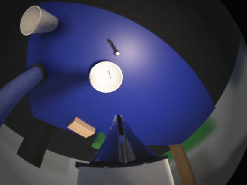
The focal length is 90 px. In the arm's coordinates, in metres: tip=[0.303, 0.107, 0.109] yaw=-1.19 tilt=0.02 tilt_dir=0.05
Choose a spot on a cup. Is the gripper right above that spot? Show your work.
Cup: at (41, 25)
Going straight down, the gripper lands at: (112, 71)
Offset right in the image ≈ -0.184 m
Offset up in the image ≈ 0.168 m
Image right, in the arm's axes = (cos(yaw), sin(yaw)) = (cos(-1.19), sin(-1.19)) = (0.372, -0.928)
Image up, in the arm's axes = (-sin(yaw), cos(yaw)) = (0.928, 0.372)
Move = offset right × image right + offset up × image up = -0.184 × (0.372, -0.928) + 0.168 × (0.928, 0.372) = (0.087, 0.233) m
Target = tip + move = (0.303, 0.107) + (0.087, 0.233) = (0.390, 0.340) m
Distance to move = √(0.087² + 0.233²) = 0.249 m
Lined up (within 0.02 m)? 0.249 ≥ 0.02, so no
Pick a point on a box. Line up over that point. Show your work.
Box: at (81, 127)
Going straight down, the gripper lands at: (112, 71)
Offset right in the image ≈ -0.146 m
Offset up in the image ≈ -0.269 m
Image right, in the arm's axes = (cos(yaw), sin(yaw)) = (cos(-1.19), sin(-1.19)) = (0.372, -0.928)
Image up, in the arm's axes = (-sin(yaw), cos(yaw)) = (0.928, 0.372)
Move = offset right × image right + offset up × image up = -0.146 × (0.372, -0.928) + (-0.269) × (0.928, 0.372) = (-0.304, 0.035) m
Target = tip + move = (0.303, 0.107) + (-0.304, 0.035) = (-0.001, 0.142) m
Distance to move = √((-0.304)² + 0.035²) = 0.306 m
Already lined up (within 0.02 m)? 0.306 ≥ 0.02, so no
